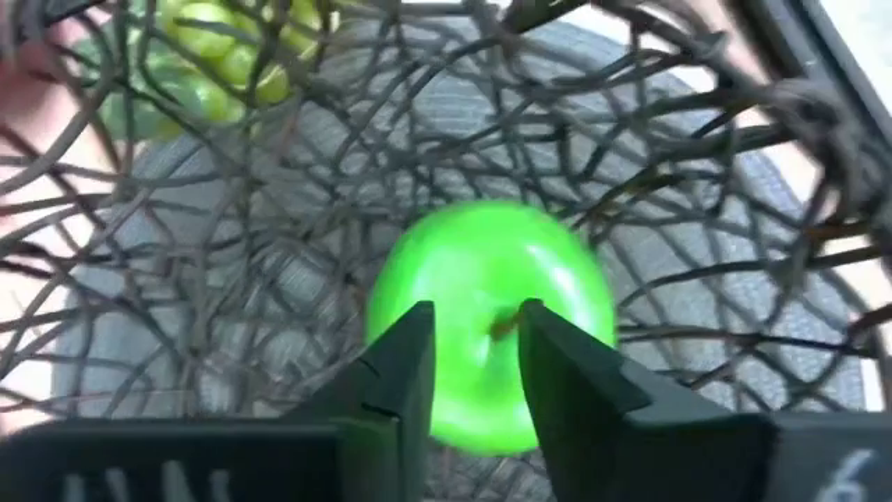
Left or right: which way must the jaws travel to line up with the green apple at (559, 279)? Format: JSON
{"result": "right"}
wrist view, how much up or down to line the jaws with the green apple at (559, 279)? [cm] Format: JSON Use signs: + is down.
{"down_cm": -0.1}
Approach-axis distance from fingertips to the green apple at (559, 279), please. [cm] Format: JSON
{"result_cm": 2.2}
